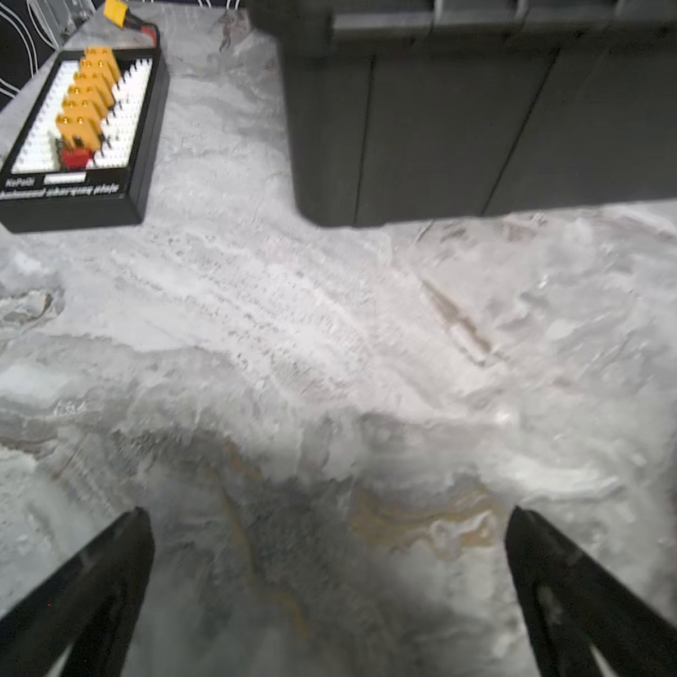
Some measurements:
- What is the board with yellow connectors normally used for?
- Charging several batteries at once
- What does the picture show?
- A grey marbled surface with a black board of yellow connectors and a dark plastic container on it, seen between two dark gripper fingers.
- What is the fingertip distance to the charging board at (80, 135)?
- 22.4 centimetres
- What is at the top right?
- A dark plastic bin
